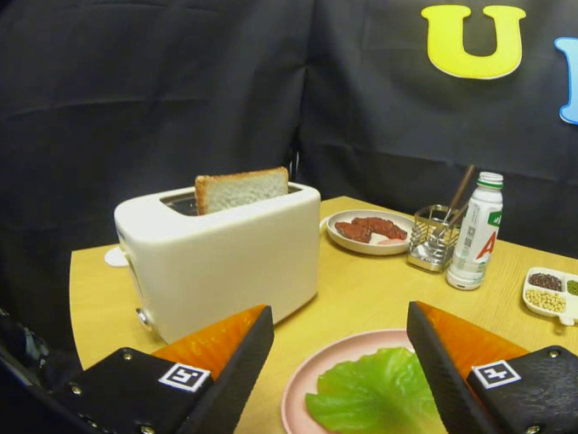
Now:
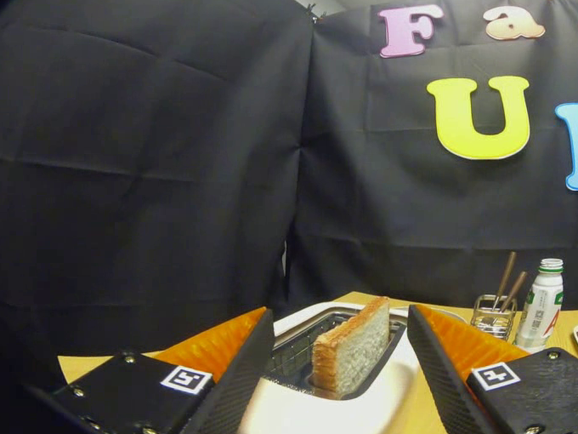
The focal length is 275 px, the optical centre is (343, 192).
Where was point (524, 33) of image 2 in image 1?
out of view
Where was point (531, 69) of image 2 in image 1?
[531, 3]
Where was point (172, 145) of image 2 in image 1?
[184, 72]
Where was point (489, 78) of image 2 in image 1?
[484, 6]
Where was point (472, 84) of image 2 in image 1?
[466, 11]
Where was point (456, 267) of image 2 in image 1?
[437, 180]
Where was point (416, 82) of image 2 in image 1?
[412, 8]
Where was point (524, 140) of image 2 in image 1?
[515, 64]
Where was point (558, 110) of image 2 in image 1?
[558, 42]
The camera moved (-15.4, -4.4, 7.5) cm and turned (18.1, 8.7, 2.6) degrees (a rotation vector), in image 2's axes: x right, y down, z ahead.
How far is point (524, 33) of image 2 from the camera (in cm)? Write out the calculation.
Same point in image 1: out of view, so can't triangulate
Estimated depth ≈ 64.6 cm
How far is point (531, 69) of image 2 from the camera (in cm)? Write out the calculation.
Same point in image 1: (531, 3)
Lens distortion: too large to triangulate
Estimated depth ≈ 63.9 cm
